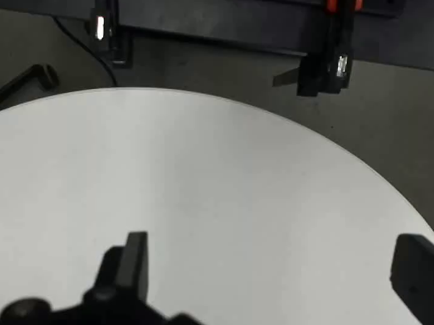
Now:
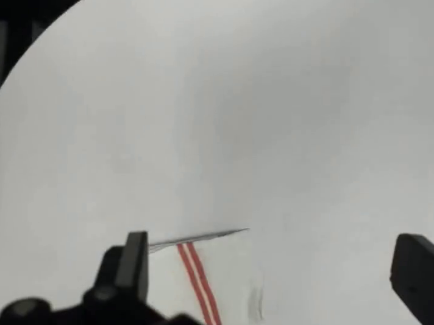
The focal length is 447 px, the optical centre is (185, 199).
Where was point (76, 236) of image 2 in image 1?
out of view
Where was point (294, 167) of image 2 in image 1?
[156, 298]
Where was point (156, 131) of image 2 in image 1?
[16, 271]
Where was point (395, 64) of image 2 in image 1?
[233, 199]
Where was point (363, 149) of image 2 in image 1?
[218, 277]
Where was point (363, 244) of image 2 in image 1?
out of view
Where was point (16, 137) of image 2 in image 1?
out of view
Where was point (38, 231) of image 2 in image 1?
out of view
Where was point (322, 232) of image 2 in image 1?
out of view
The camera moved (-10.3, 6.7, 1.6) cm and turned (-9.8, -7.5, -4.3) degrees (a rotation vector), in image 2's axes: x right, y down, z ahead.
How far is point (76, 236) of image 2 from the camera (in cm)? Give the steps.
Match in image 1: out of view, so can't triangulate
Depth ~ 66.7 cm
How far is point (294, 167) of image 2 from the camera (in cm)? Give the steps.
Match in image 1: (156, 298)
Lens distortion: small
With the camera's turn undone = (156, 298) rotated by (9.8, 7.5, 4.3) degrees = (210, 220)
Parallax in x = 210 - 294 = -84 px
Pixels from centre = 210 - 185 = 25 px
Depth = (focal length * move right - pixels from centre * move ahead) / parallax = (447 * (-10.3) - 25 * 1.6) / (-84) = (-4604.1 - 40) / (-84) = -4644.1 / (-84) = 55.3 cm
